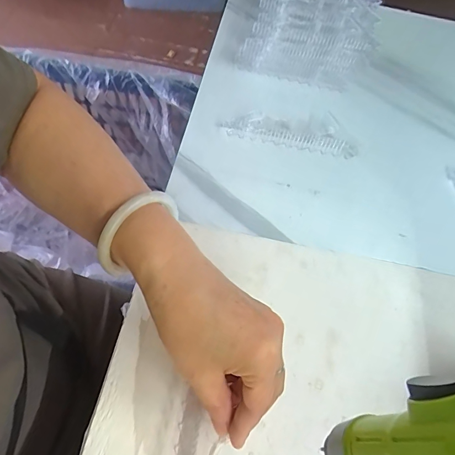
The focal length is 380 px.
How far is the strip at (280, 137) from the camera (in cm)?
46.9
